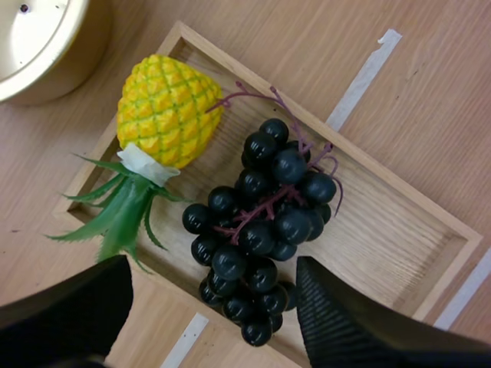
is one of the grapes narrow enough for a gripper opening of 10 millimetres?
no
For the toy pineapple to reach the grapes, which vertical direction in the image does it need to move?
down
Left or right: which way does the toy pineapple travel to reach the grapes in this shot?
right
